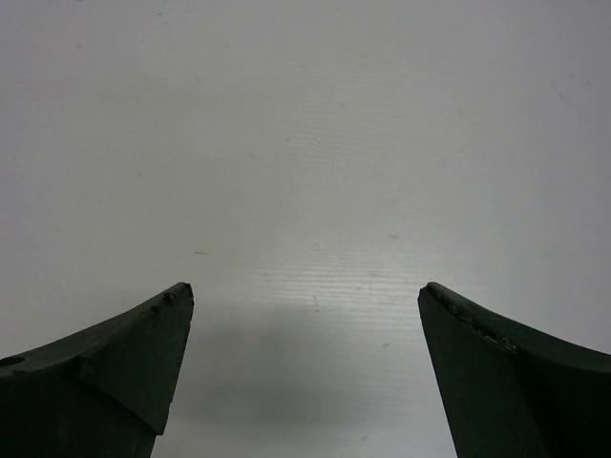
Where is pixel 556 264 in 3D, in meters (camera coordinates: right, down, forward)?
(0.194, 0.026, 0.293)

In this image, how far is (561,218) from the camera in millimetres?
300

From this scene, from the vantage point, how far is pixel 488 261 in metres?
0.29

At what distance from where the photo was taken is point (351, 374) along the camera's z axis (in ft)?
0.88

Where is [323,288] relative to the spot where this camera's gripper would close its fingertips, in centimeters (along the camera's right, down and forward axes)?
(1.2, 1.9, 13.1)

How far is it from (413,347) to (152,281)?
198 millimetres

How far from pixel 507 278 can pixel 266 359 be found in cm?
19.3

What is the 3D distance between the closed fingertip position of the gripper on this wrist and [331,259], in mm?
137

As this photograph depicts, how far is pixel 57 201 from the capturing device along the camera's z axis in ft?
0.93

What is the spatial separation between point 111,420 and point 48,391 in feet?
0.09

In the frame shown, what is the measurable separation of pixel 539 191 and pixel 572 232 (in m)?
0.04

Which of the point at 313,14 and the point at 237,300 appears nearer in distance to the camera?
the point at 237,300

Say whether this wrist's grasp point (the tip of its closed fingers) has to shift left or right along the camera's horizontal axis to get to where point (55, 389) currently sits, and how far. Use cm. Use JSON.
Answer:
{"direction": "left", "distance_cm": 4.5}

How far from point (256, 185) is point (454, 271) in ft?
0.55

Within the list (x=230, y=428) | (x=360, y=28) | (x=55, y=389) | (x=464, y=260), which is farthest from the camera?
(x=360, y=28)

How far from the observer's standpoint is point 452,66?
1.057 ft

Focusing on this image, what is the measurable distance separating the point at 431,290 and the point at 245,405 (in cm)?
18.4

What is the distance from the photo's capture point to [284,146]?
30.1 cm

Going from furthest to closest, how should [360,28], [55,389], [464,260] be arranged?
[360,28], [464,260], [55,389]

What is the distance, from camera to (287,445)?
0.26 m

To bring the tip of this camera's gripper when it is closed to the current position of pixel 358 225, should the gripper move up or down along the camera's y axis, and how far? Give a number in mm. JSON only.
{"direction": "up", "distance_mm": 28}

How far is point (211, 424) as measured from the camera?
25.8 cm

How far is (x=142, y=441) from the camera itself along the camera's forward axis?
10.3cm

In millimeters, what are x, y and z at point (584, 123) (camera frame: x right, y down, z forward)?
(236, -93, 318)

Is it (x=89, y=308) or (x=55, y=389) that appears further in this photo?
(x=89, y=308)

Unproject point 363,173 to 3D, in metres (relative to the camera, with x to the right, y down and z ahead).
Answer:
(0.042, -0.047, 0.300)

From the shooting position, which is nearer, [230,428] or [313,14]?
[230,428]
